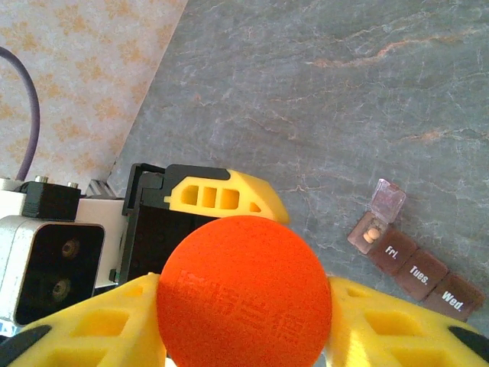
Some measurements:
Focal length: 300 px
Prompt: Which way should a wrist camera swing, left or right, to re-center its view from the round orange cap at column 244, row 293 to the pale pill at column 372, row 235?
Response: right

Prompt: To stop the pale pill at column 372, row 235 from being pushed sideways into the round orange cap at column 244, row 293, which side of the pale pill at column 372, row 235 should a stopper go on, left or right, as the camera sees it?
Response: left

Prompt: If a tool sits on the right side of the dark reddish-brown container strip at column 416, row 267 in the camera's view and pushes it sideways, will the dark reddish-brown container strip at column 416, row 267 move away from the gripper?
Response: no

